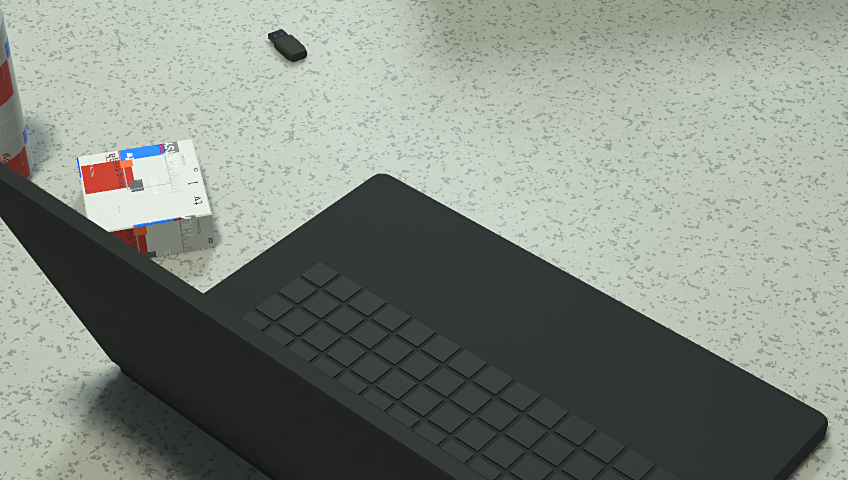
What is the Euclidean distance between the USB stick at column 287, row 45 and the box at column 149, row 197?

208 mm

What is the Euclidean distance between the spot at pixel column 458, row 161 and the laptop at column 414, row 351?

192 mm

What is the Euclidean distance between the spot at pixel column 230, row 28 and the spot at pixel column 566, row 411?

453 mm

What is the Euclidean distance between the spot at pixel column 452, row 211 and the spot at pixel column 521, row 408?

172 mm

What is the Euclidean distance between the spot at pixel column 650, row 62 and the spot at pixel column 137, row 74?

364 mm

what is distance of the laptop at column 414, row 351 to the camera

912 mm

